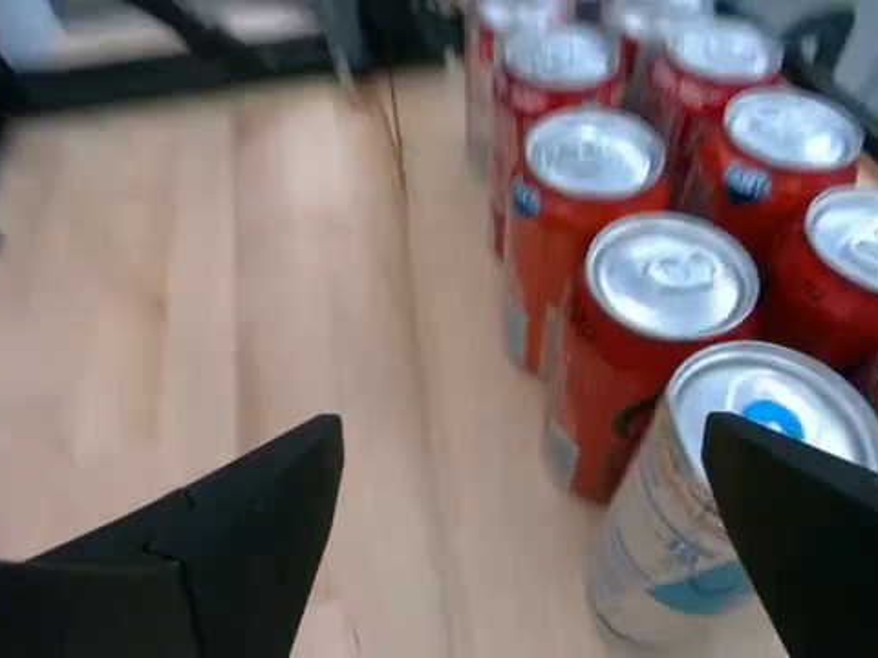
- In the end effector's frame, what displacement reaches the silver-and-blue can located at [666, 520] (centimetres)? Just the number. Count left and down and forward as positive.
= [-4.0, 4.5, 3.3]
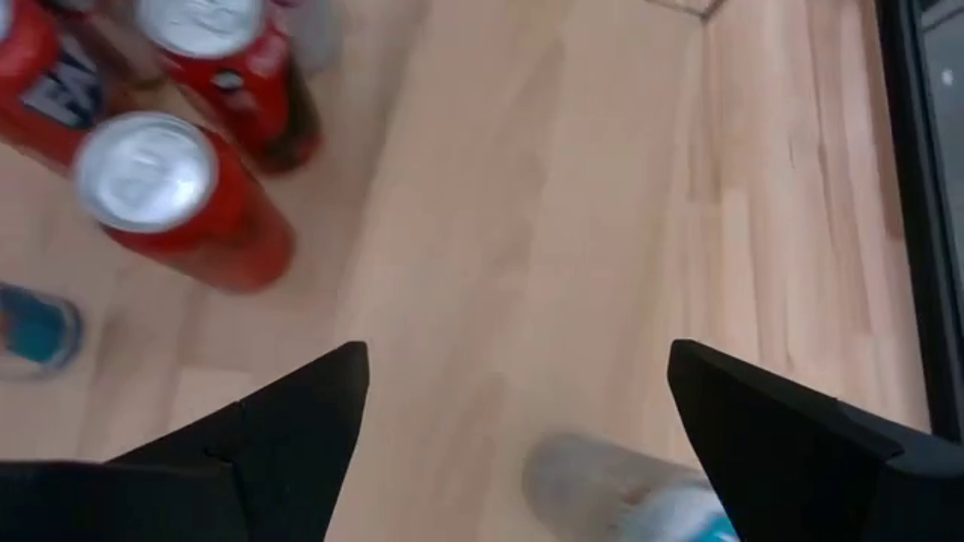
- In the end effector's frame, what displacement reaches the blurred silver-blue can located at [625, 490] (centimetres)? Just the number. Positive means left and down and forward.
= [-4.1, 7.5, 3.7]
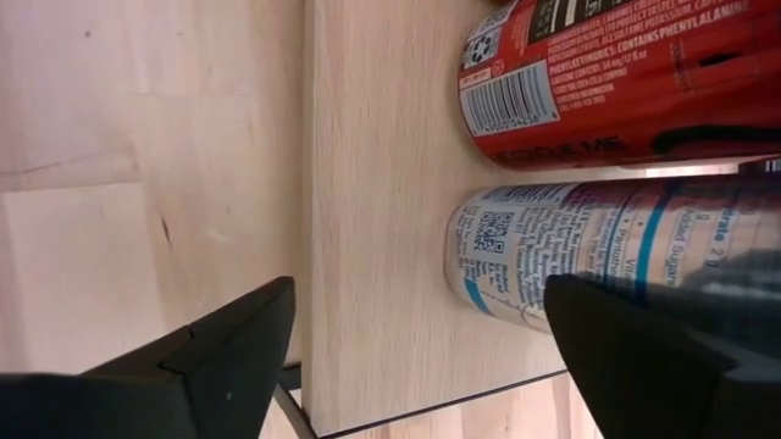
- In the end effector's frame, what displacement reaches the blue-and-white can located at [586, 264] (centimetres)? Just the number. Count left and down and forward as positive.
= [-4.0, -1.0, -0.5]
